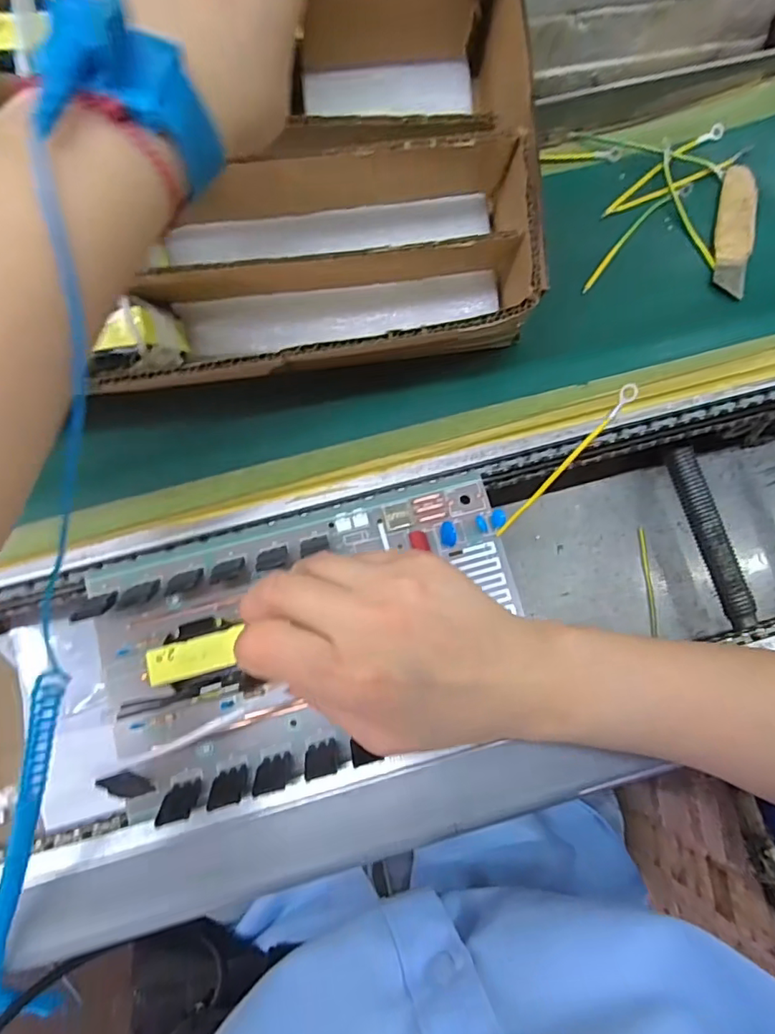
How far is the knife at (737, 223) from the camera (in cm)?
33.6
